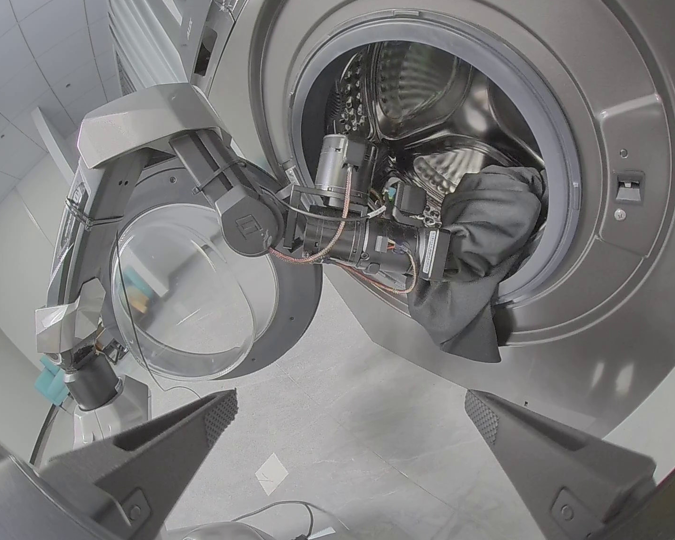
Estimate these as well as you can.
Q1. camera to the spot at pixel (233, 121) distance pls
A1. Around 34.5 cm.

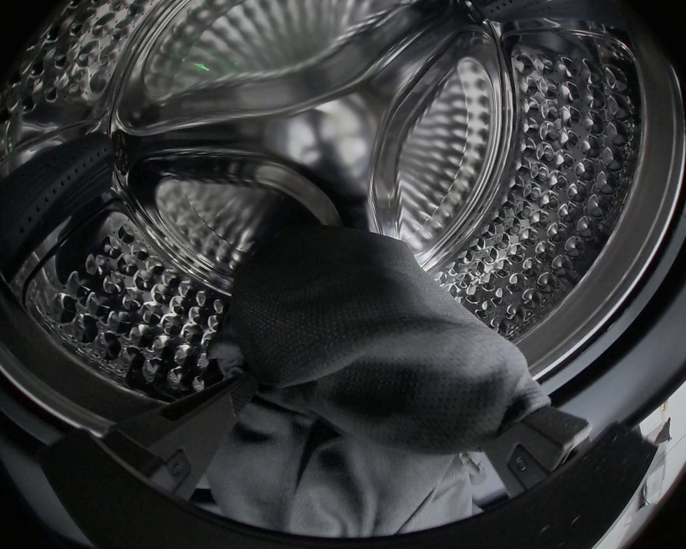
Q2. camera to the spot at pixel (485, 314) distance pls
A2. Around 22.1 cm.

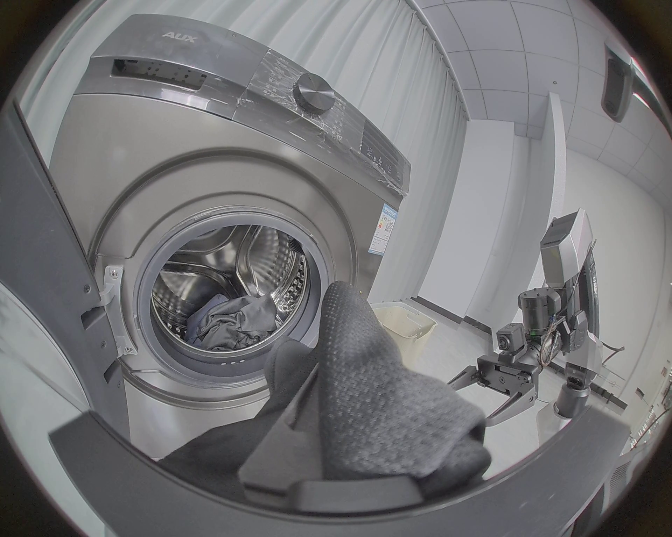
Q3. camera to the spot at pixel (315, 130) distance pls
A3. Around 20.7 cm.

